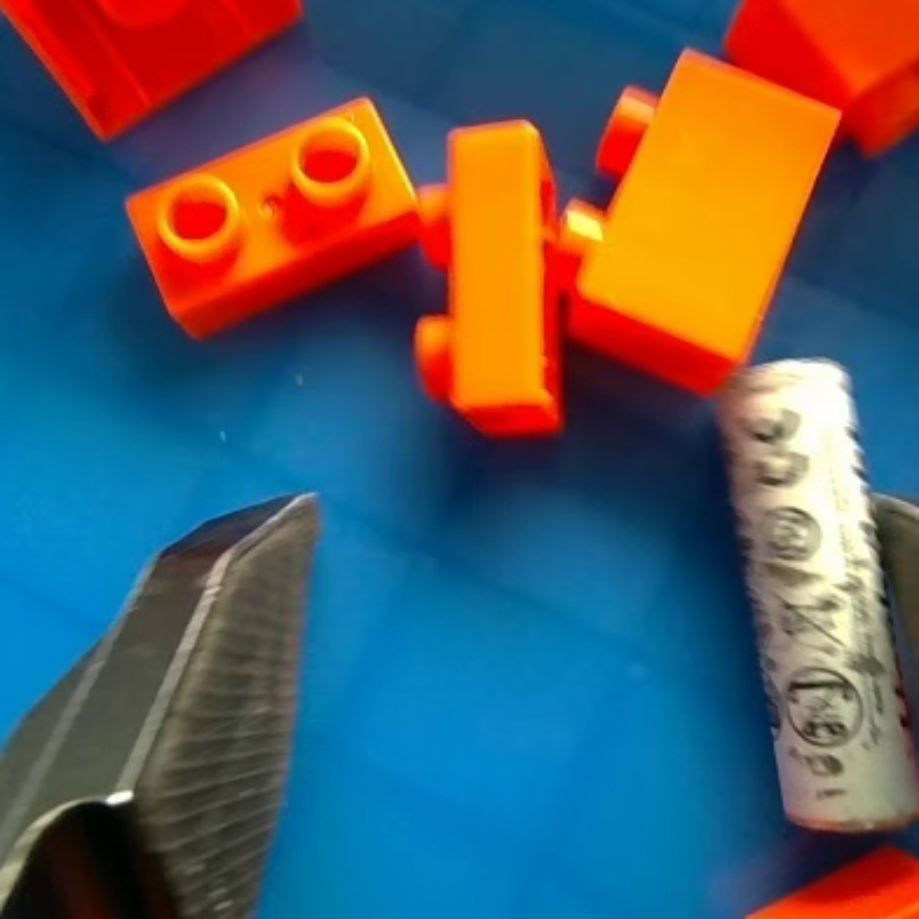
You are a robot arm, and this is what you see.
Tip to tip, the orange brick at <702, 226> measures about 3.5 centimeters.
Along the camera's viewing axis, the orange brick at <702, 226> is 10.1 centimeters out.
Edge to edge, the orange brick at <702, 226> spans 2.0 centimeters.
